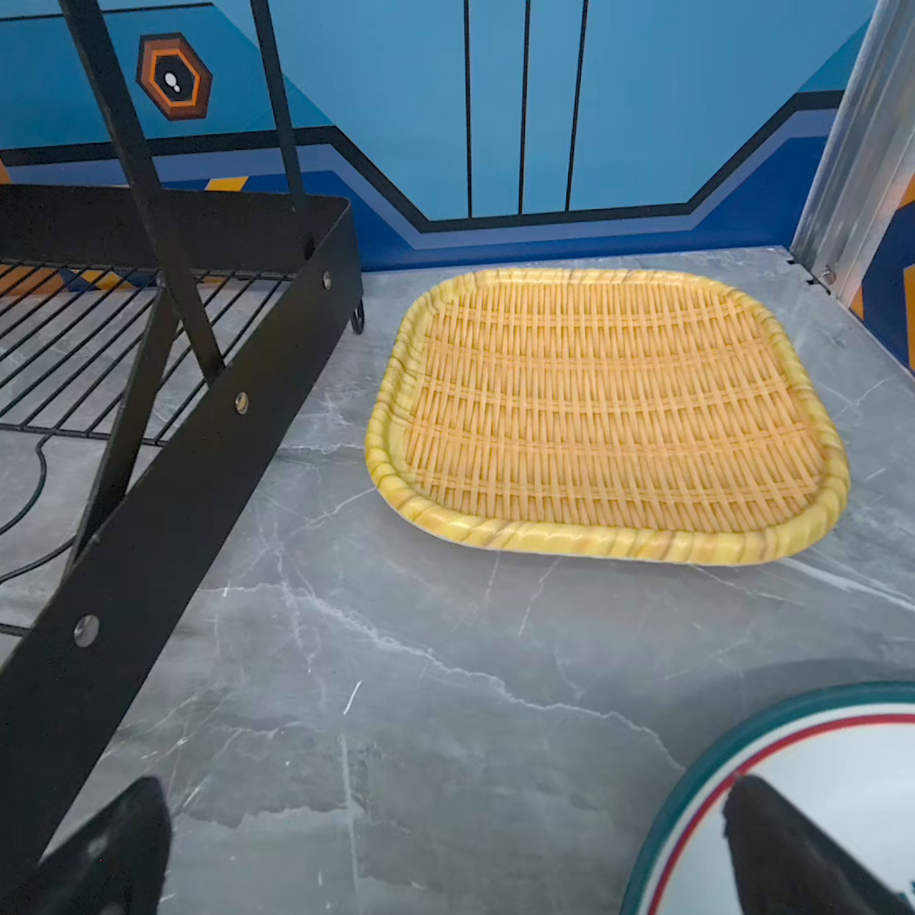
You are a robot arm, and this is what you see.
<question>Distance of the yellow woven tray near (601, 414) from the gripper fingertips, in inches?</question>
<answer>8.6 inches</answer>
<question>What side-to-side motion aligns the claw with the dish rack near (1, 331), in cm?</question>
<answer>left by 29.7 centimetres</answer>
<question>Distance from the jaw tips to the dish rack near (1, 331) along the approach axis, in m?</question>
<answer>0.309 metres</answer>
